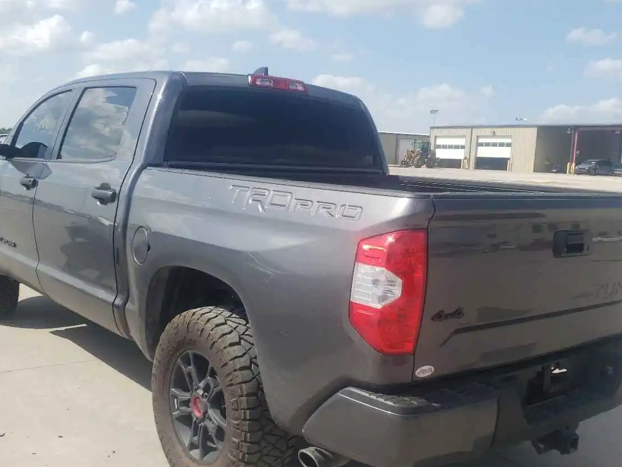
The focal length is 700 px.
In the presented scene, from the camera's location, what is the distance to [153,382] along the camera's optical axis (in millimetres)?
3352

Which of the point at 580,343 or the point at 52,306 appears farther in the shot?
the point at 52,306

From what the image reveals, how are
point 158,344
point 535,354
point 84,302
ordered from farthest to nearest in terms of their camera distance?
point 84,302 > point 158,344 > point 535,354

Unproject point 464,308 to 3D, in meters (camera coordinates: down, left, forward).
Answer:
(0.26, -0.54, 2.45)

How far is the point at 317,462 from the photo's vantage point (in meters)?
2.60

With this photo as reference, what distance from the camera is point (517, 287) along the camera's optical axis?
103 inches

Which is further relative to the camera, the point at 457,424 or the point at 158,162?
the point at 158,162

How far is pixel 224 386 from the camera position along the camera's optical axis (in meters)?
2.86

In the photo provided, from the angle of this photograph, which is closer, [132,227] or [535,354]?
[535,354]

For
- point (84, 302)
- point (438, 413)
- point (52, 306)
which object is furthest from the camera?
point (52, 306)

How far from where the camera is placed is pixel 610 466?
3637 mm

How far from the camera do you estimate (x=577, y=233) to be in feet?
9.22

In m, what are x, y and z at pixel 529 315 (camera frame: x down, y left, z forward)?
(0.31, -0.84, 2.69)

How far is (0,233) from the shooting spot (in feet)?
16.8

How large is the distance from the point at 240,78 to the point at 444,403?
2442mm

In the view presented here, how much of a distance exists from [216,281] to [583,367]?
5.53ft

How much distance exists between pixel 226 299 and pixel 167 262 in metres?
0.34

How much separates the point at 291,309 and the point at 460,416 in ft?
2.32

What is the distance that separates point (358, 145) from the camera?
15.4ft

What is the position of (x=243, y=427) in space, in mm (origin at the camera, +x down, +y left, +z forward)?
(783, 275, 2788)

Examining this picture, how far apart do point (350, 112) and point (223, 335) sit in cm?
225

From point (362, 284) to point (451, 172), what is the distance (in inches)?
2021

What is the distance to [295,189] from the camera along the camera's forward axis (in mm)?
2708
